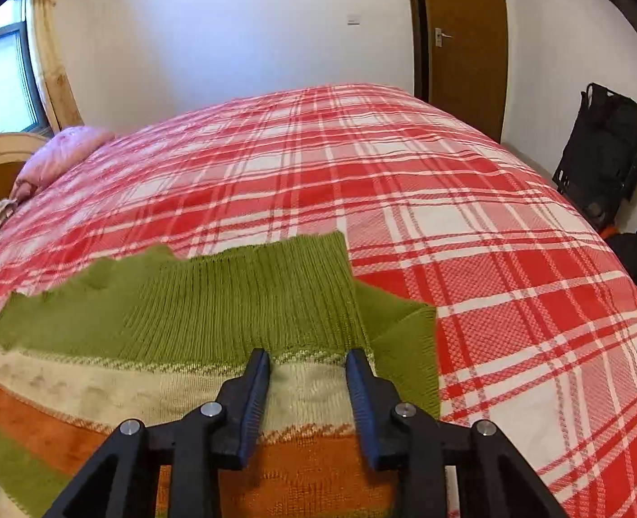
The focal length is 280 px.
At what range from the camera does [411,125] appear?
0.399 meters

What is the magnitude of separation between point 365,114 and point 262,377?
49.8 centimetres

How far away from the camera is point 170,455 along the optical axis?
54 mm

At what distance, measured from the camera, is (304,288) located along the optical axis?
0.444 ft

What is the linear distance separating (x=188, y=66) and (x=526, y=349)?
2.239m

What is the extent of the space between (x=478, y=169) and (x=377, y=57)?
6.222 feet

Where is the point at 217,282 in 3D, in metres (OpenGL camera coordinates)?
(-0.057, -0.013, -0.150)

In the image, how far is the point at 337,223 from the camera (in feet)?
0.684

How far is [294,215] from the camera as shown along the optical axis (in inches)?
8.83

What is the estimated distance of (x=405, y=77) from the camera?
1673 mm

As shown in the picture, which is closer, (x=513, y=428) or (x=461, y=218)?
(x=513, y=428)

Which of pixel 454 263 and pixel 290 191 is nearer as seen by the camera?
pixel 454 263

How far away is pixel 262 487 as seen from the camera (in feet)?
0.244

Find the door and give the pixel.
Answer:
(461,42)

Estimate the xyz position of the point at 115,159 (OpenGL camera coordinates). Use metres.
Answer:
(-0.556, 0.295, -0.582)

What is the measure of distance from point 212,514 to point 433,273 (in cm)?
16.1

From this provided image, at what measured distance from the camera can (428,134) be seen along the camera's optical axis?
364mm

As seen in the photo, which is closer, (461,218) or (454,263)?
(454,263)
